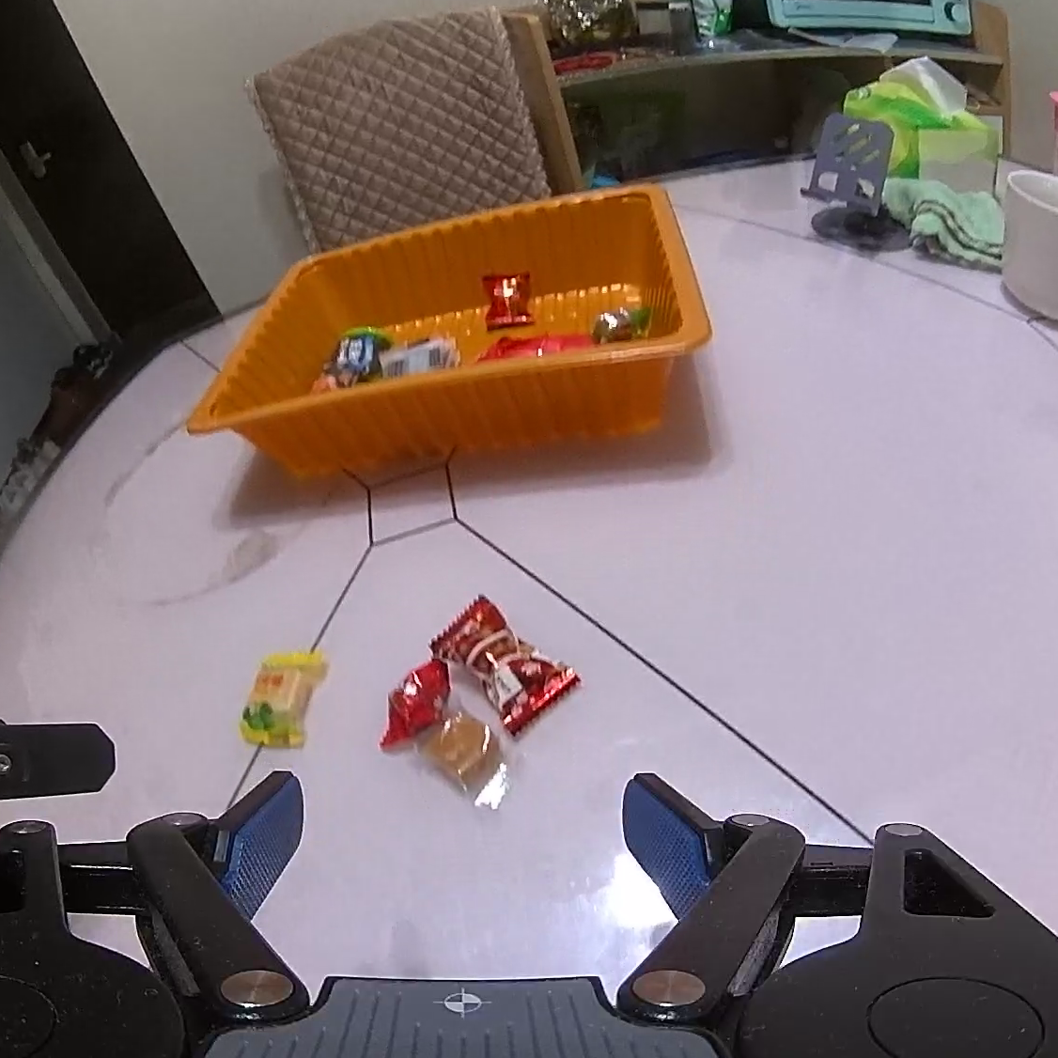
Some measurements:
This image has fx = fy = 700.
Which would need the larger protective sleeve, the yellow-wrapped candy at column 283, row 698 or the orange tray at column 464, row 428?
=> The orange tray
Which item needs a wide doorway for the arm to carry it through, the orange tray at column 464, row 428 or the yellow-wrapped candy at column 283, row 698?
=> The orange tray
